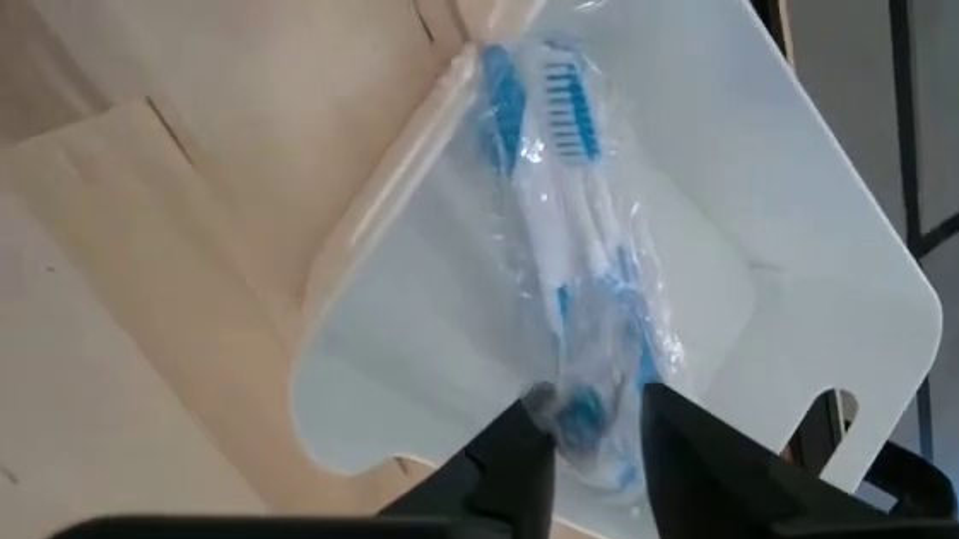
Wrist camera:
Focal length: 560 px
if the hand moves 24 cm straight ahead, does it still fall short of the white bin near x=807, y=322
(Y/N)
N
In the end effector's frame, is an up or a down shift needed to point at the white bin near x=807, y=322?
down
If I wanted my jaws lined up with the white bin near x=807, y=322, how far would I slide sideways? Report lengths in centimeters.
9.4 cm to the right
